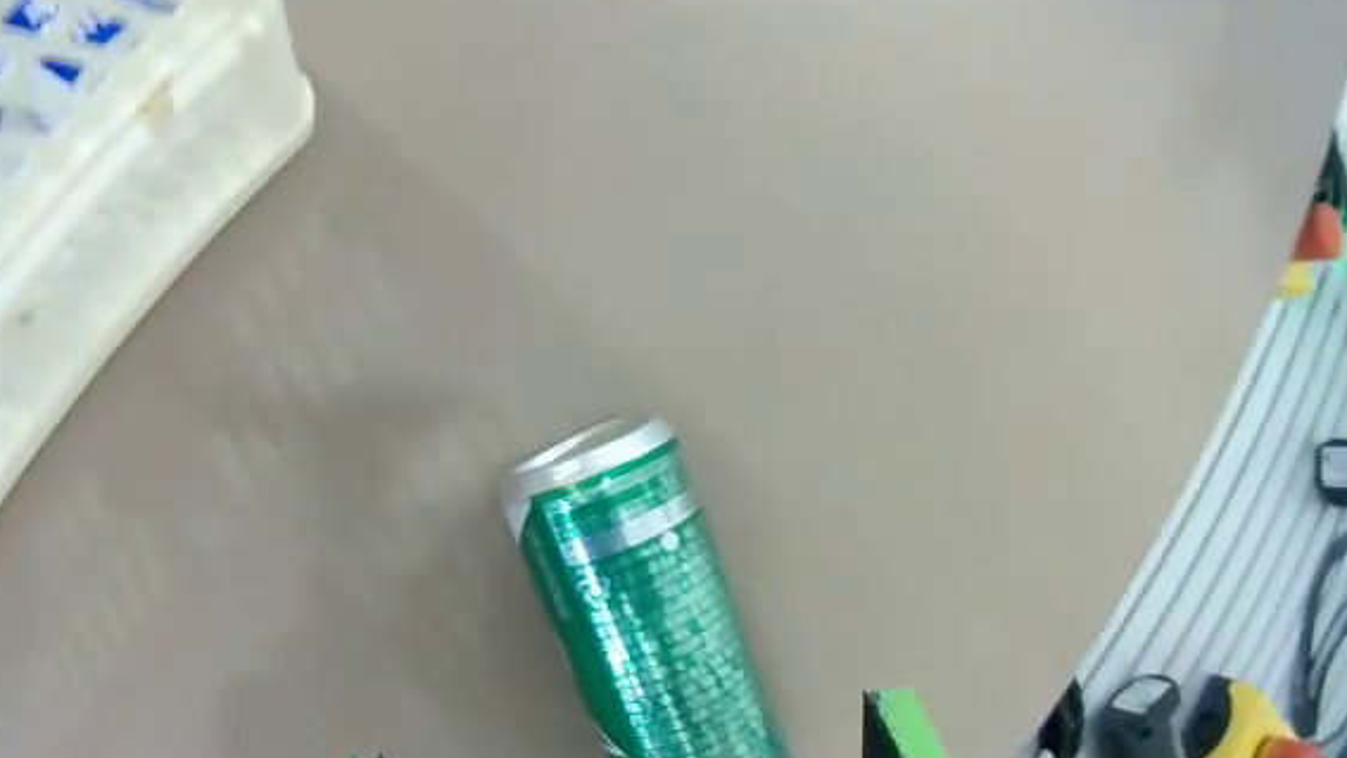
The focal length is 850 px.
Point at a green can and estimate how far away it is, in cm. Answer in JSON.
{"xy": [604, 514], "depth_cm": 21.8}
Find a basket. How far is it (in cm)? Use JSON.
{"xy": [72, 86], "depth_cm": 10.6}
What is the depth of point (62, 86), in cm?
10.4
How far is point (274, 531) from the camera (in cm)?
26.0
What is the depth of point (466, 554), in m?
0.27
